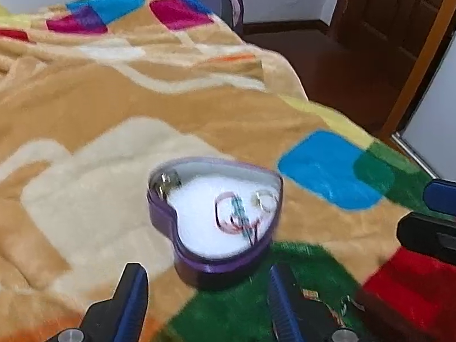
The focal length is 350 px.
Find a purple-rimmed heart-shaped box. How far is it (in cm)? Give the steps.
Location: (166, 177)
Edges: (151, 220), (278, 220)
Span in pixels = 278 - 151 = 127 px
True span ~ 9.2 cm
Distance = focal length * true span / span in pixels = 350 * 9.2 / 127 = 25.4 cm
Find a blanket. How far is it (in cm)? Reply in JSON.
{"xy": [1, 149], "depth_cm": 27.7}
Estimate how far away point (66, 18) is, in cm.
62.9
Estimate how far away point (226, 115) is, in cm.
35.8
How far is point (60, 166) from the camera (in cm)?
28.1
